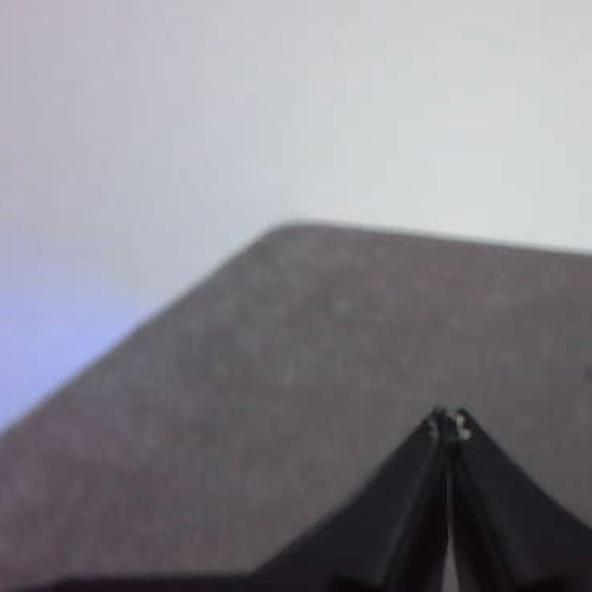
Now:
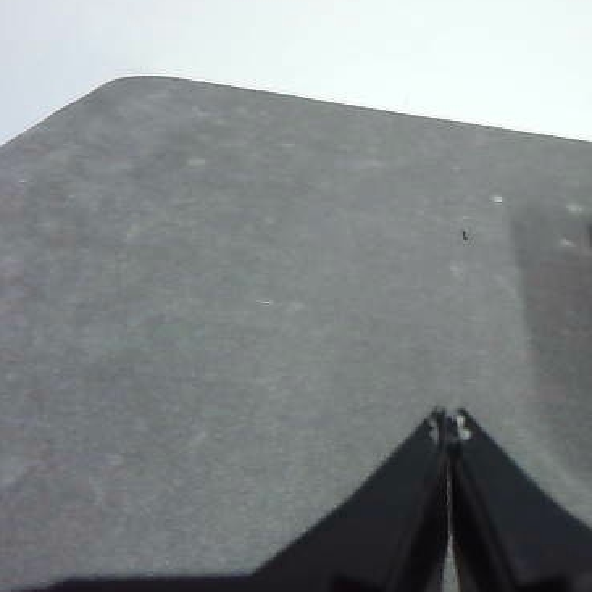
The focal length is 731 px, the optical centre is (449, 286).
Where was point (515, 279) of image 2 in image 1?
out of view
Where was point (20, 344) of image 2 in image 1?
[196, 485]
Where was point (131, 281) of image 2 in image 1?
[287, 424]
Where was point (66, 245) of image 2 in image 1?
[234, 390]
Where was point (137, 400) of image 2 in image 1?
hidden
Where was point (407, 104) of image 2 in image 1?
[531, 239]
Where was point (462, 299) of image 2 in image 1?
[587, 442]
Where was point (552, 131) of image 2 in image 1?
out of view
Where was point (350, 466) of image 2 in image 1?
out of view
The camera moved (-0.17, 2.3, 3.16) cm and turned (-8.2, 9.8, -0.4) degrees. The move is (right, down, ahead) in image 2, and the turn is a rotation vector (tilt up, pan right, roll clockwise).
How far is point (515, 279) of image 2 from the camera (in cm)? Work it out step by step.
In image 1: out of view, so can't triangulate
Depth by eye ≈ 47.2 cm
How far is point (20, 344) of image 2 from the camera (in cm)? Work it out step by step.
In image 1: (196, 485)
Lens distortion: small
With the camera's turn undone = (196, 485) rotated by (8.2, -9.8, 0.4) degrees = (54, 385)
Shift in y = 385 - 344 = 41 px
Pixels from centre = 385 - 286 = 99 px
Depth = (focal length * move down - pixels from centre * move ahead) / shift = (731 * 2.3 - 99 * 3.16) / 41 = (1681.3 - 312.84) / 41 = 1368.46 / 41 = 33.4 cm
